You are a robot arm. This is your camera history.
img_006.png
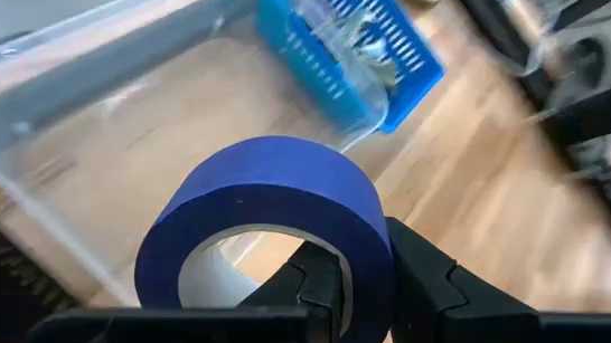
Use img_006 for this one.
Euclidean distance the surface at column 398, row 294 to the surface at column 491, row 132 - 424 mm
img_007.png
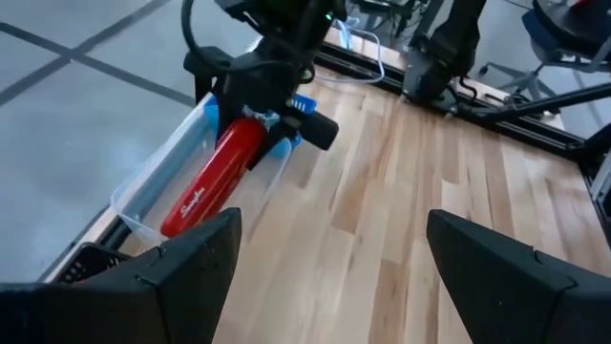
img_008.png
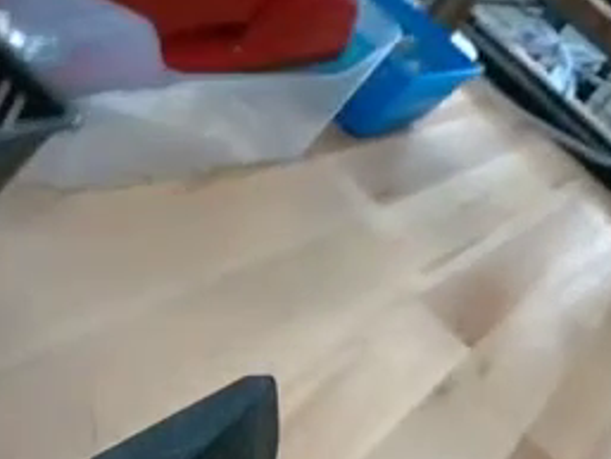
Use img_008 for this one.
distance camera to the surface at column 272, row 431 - 105 mm
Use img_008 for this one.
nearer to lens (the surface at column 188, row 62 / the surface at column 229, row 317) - The surface at column 229, row 317
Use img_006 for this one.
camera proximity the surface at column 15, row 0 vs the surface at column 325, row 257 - The surface at column 325, row 257
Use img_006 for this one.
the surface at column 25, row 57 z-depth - 195 mm
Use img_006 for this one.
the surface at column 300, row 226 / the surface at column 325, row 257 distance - 10 mm
